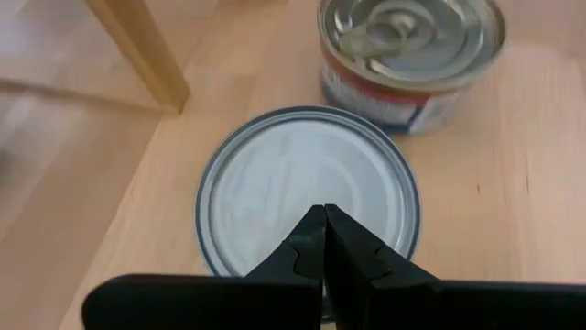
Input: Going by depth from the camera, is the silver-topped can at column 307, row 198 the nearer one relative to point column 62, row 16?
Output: Yes.
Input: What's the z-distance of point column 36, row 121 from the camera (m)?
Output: Estimated at 0.168 m.
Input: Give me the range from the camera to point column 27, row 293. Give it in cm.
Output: I'd estimate 12.9 cm.
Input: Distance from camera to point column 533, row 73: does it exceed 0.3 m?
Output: No.
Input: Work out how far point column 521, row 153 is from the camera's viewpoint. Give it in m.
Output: Maybe 0.146 m.
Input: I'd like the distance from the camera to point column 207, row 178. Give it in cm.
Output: Point column 207, row 178 sits about 12.7 cm away.
